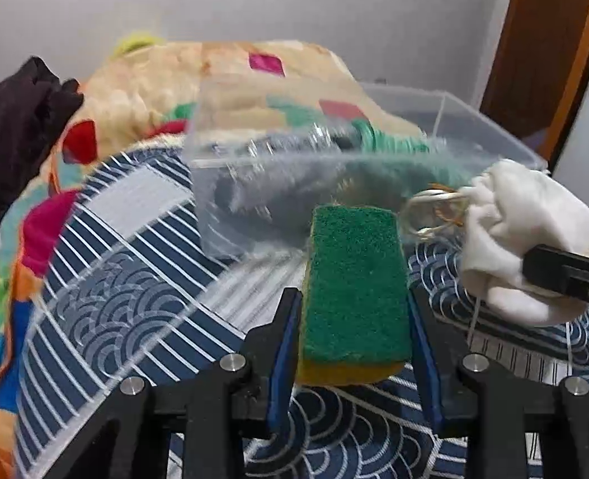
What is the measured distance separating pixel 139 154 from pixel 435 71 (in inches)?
80.88

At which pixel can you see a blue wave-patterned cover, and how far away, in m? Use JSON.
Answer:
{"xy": [143, 297], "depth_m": 0.186}

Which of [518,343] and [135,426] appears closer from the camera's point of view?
[135,426]

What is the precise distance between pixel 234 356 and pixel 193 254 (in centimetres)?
14.2

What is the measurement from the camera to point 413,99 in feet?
1.068

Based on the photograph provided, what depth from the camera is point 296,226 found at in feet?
0.684

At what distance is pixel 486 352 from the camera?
0.169 metres

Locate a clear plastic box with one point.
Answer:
(300, 163)

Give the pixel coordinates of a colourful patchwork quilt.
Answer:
(221,68)

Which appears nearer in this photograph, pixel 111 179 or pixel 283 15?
pixel 111 179

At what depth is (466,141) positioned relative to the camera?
0.971 ft

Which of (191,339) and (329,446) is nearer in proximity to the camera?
(329,446)

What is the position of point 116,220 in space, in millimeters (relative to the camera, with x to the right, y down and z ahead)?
(-134, -11, 233)

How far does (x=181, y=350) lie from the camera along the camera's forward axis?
0.546 ft

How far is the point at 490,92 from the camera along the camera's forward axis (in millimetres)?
1874

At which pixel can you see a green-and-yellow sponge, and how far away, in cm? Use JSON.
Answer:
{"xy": [356, 275], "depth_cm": 11.4}

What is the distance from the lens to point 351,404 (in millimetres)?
150

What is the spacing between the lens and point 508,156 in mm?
239

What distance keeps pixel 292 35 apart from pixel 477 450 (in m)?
1.706

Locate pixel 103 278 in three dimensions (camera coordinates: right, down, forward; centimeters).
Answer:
(-12.2, 2.6, 19.2)

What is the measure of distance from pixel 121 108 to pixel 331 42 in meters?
1.305
